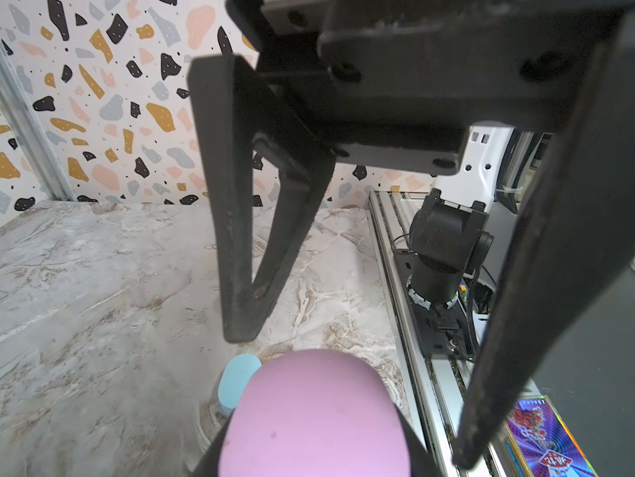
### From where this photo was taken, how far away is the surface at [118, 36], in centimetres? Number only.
54.1

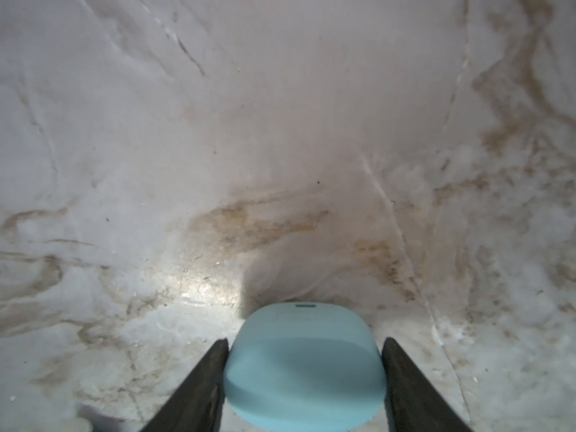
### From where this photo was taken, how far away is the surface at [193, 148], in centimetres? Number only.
9.3

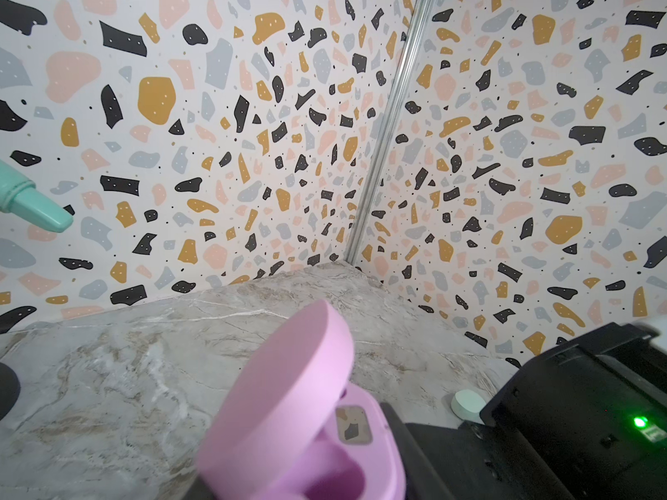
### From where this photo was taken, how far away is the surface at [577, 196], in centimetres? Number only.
63.3

